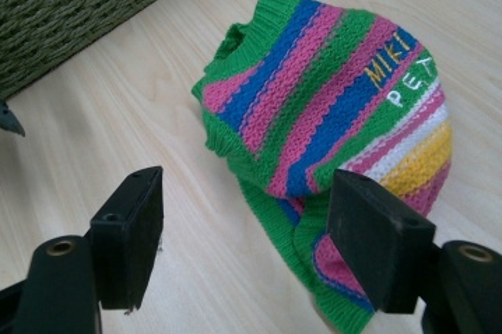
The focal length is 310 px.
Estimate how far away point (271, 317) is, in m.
0.173
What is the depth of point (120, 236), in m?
0.067
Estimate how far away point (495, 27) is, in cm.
20.4
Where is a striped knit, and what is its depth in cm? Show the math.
Position in the image: (318, 92)
Edges: (250, 205), (437, 77)
Apparent size = √((437 − 250)² + (205 − 77)²) = 227 px
Actual size ≈ 12.6 cm
Depth = focal length × actual size ÷ apparent size = 310 × 12.6 ÷ 227 = 17.2 cm
